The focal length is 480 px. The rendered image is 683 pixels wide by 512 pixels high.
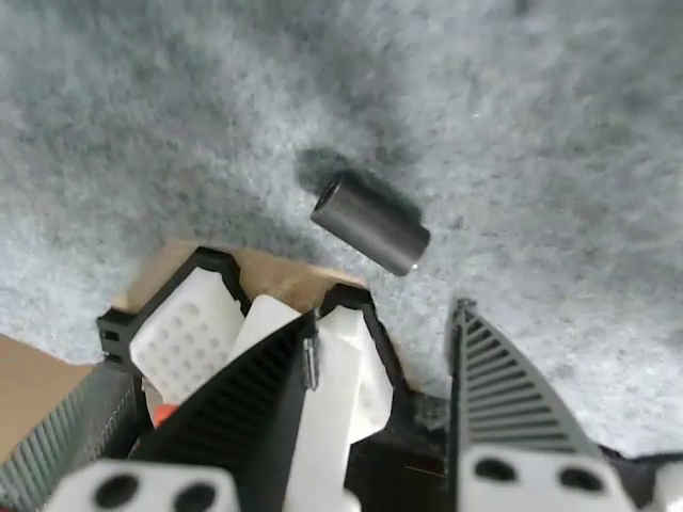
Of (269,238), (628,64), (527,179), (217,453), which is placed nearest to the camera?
(217,453)

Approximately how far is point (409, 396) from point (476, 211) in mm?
96

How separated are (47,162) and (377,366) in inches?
5.61

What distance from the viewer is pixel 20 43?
14.9 centimetres

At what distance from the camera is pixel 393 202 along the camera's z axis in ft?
0.512

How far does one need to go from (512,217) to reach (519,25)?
0.055 meters

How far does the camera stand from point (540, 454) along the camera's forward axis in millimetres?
76

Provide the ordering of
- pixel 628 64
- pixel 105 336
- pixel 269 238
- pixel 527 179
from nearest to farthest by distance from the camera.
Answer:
pixel 628 64 < pixel 527 179 < pixel 269 238 < pixel 105 336

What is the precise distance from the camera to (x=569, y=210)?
0.146m

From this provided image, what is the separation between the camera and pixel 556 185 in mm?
142

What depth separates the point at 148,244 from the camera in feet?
0.619

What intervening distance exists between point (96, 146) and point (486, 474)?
0.158 meters

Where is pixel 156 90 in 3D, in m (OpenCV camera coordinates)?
(-0.057, -0.051, 0.150)

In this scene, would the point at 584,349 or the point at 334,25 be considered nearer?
the point at 334,25

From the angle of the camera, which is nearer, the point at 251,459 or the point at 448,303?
the point at 251,459

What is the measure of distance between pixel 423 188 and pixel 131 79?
9.6 cm

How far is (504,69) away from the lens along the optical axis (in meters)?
0.127

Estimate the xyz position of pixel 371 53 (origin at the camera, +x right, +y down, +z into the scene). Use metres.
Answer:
(0.008, -0.055, 0.131)

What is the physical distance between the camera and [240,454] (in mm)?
85

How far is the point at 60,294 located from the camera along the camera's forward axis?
218 mm

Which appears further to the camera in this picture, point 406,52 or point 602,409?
point 602,409

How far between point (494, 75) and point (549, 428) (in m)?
0.090

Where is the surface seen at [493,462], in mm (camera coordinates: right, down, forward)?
(24, 32, 76)
